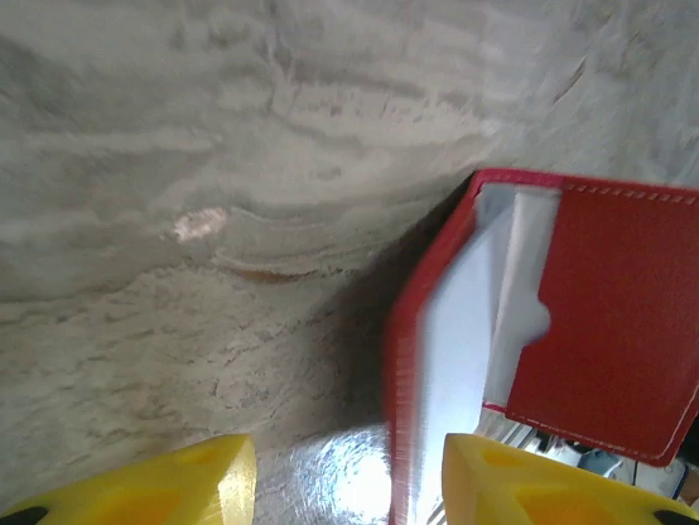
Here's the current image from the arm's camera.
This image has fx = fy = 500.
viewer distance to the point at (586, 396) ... 16.8 cm
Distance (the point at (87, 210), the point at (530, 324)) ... 13.9 cm
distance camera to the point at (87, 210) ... 6.7 cm
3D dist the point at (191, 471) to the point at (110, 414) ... 1.9 cm
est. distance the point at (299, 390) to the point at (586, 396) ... 10.6 cm
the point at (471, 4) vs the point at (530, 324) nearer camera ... the point at (471, 4)
